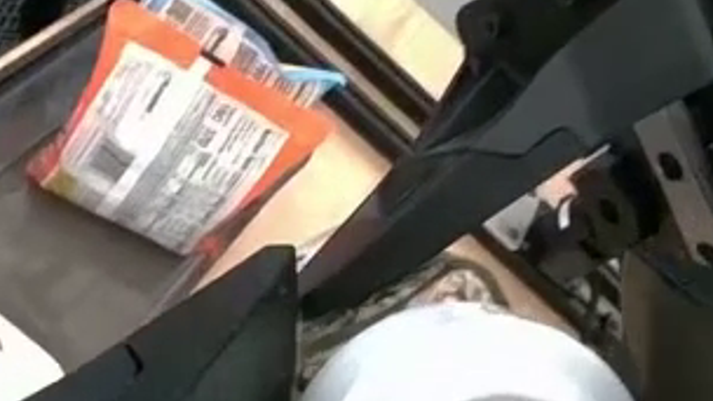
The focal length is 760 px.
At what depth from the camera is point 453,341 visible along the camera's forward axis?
0.285 feet

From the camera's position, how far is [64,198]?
0.432m

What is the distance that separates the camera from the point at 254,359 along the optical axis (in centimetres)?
8.6

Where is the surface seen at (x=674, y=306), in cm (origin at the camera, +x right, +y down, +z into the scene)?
(3.8, 1.2, 9.0)

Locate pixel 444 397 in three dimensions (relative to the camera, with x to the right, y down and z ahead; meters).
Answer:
(0.010, 0.021, 0.083)

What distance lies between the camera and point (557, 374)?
0.087m

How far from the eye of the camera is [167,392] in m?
0.067

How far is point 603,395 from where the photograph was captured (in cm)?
8.8

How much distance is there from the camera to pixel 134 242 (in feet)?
1.461

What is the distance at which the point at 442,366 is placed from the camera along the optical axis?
8.5cm

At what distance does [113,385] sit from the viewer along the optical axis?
0.068 metres
